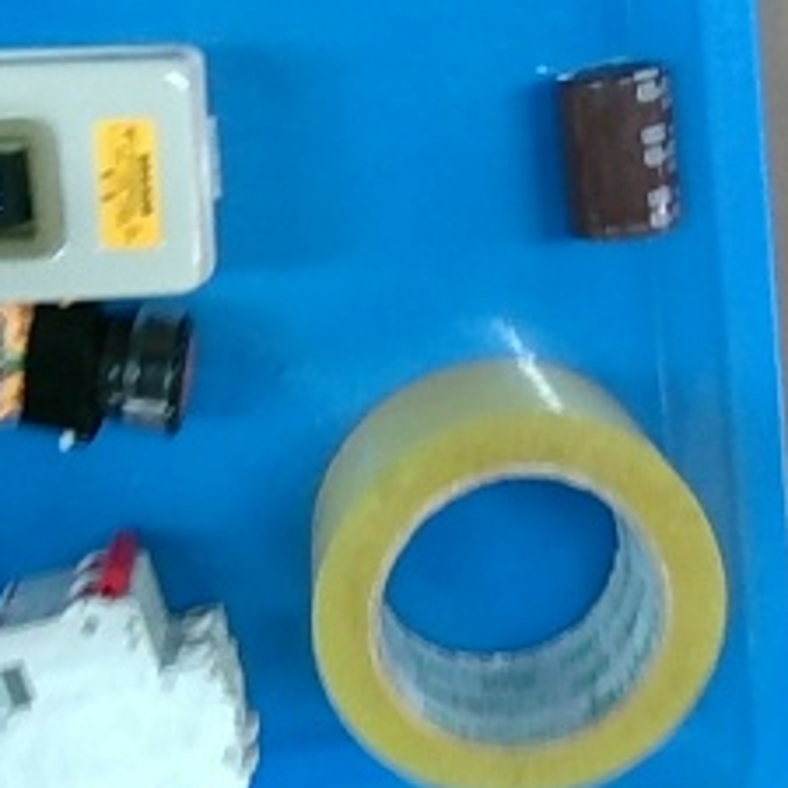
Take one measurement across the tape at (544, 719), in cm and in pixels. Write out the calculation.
Actual span ~ 10.7 cm
Edges: (316, 581), (723, 581)
Apparent span = 723 - 316 = 407 px
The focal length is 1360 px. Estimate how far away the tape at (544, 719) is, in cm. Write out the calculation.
Distance from the camera = focal length * actual span / apparent span = 1360 * 10.7 / 407 = 35.8 cm
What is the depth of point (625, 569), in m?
0.395
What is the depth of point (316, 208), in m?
0.374
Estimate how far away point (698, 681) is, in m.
0.365
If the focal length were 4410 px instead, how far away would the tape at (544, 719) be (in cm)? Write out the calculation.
Distance from the camera = focal length * actual span / apparent span = 4410 * 10.7 / 407 = 115.9 cm
